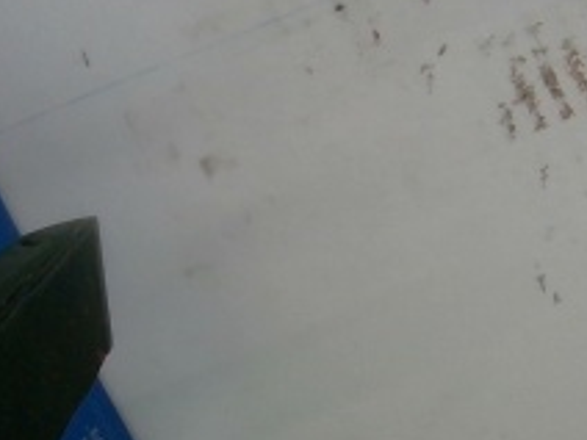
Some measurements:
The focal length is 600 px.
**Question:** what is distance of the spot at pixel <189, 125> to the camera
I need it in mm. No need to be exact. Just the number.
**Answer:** 225

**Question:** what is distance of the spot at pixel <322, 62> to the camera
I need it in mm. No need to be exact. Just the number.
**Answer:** 223

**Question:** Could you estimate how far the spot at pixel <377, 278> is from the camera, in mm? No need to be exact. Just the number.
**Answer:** 242

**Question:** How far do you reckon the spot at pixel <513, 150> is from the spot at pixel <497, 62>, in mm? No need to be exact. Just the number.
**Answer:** 35

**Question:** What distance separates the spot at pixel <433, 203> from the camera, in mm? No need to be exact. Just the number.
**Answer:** 237

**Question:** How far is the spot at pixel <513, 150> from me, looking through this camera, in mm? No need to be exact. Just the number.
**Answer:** 235

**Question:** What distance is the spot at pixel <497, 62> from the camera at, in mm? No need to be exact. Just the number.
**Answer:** 227

